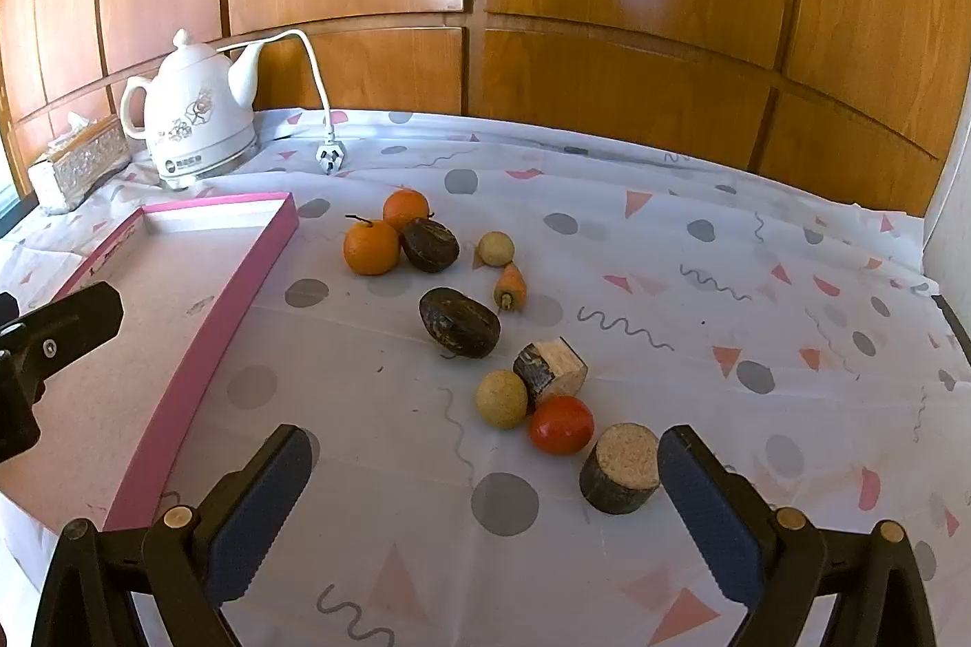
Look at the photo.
Does the red tomato near <560, 424> surpass 5 cm in width? Write 1 for yes and 0 for no.
0
how far away is the red tomato near <560, 424> from the camera in this shot
[centimetres]
18.7 cm
how far between the pink-rimmed tray near <218, 317> and the red tomato near <560, 424>
[centimetres]
19.7 cm
nearer the camera? the white electric kettle near <192, 121> or the small carrot near <511, 286>
The small carrot
